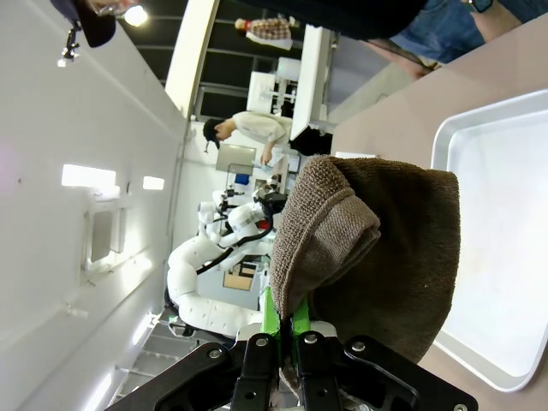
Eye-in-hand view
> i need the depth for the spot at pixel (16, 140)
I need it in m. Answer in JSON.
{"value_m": 1.412}
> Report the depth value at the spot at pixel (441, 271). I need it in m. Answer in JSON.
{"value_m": 0.149}
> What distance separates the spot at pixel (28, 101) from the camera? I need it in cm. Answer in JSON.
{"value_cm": 145.1}
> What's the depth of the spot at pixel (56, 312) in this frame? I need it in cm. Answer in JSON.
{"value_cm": 199.4}
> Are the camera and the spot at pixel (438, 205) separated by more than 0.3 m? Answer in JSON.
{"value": false}
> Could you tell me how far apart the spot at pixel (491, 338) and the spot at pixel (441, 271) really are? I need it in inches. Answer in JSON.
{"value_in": 11.5}
